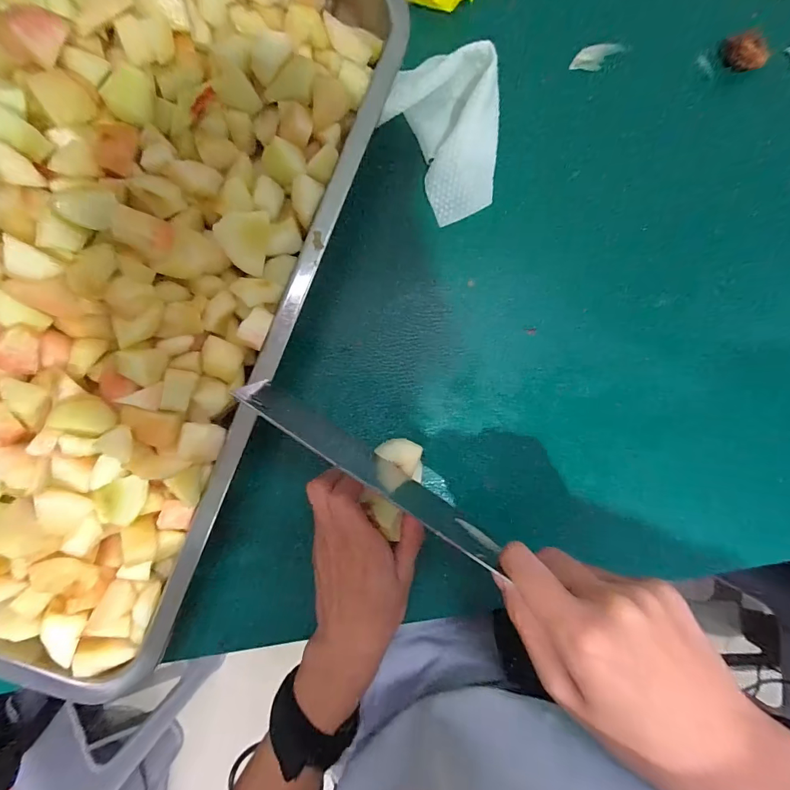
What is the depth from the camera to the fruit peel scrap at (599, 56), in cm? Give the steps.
Opposite edges: (568, 69), (625, 47)
Physical size across the view: about 4.6 cm
Apparent size = sqrt((625 - 568)^2 + (69 - 47)^2) = 61 px
Focal length: about 390 px
Distance from the camera = focal length * physical size / apparent size = 390 * 4.6 / 61 = 29.4 cm
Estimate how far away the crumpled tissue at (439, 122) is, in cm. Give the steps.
Opposite edges: (439, 54), (439, 227)
Physical size across the view: about 12.1 cm
Apparent size = 227 - 54 = 173 px
Distance from the camera = focal length * physical size / apparent size = 390 * 12.1 / 173 = 27.3 cm
